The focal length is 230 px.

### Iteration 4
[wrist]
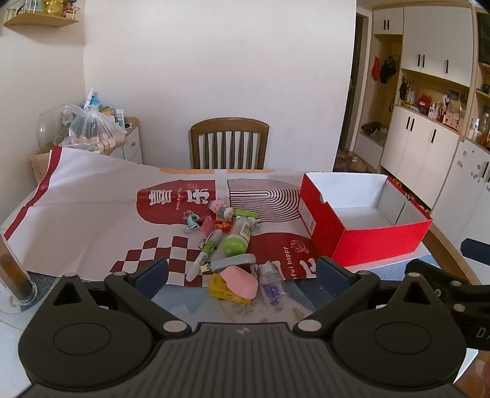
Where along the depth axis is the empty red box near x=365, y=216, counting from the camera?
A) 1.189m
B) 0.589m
B)
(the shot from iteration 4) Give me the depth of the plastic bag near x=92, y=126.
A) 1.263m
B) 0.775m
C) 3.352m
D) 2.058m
B)

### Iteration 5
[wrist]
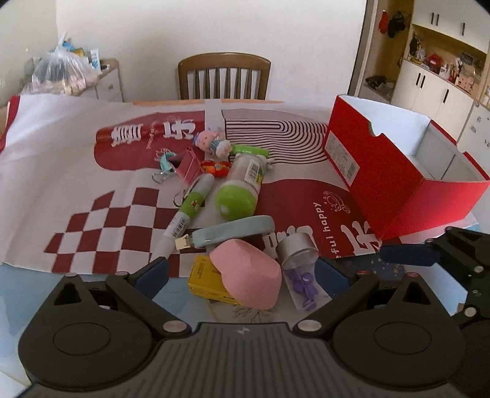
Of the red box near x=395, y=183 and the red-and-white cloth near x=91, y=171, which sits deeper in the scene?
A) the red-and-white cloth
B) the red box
A)
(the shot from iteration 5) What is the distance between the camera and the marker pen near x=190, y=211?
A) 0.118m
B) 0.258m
B)

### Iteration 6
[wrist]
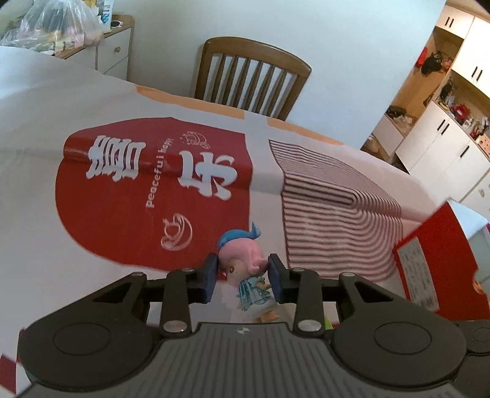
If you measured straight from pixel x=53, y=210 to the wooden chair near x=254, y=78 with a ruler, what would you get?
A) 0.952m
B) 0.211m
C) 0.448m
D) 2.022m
A)
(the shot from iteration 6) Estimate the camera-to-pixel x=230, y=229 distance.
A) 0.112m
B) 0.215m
B)
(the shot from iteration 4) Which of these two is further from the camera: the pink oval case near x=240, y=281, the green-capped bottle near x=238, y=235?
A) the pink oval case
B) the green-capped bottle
B)
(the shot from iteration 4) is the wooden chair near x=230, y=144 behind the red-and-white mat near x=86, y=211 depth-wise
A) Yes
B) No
A)
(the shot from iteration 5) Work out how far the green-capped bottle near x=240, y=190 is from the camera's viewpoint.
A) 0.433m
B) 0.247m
B)
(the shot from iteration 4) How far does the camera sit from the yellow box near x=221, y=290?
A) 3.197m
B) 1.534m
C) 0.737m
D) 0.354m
D)
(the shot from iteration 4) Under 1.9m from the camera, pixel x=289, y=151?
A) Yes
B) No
A)
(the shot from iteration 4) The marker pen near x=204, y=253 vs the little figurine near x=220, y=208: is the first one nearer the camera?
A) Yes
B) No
A)
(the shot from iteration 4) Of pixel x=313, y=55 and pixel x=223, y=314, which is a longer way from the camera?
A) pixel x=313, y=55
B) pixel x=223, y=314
A)
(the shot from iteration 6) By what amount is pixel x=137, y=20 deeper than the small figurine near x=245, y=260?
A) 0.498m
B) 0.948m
A)
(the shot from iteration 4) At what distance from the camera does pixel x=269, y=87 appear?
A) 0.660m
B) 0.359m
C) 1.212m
C)
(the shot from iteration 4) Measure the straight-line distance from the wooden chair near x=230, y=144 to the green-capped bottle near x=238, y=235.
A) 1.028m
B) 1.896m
A)
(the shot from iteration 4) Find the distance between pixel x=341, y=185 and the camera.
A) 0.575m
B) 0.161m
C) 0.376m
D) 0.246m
A)
